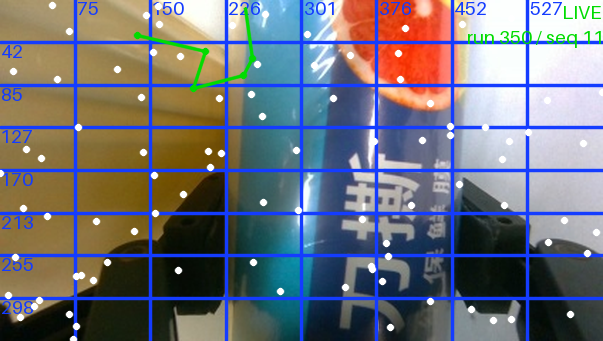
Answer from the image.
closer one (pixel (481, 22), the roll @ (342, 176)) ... The roll @ (342, 176)
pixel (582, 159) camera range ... 91 millimeters
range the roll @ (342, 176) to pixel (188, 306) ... 51 millimeters
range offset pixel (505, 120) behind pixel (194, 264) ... 26 millimeters
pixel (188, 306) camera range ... 73 millimeters
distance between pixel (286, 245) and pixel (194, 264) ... 28 millimeters
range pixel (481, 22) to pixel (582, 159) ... 51 millimeters
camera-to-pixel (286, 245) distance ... 54 millimeters
